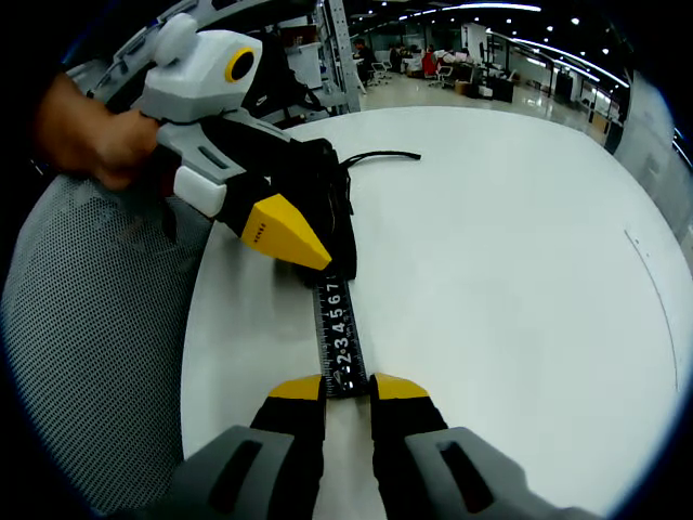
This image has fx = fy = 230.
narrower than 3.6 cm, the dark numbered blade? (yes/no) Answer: yes
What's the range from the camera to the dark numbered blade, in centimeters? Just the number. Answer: 13.6
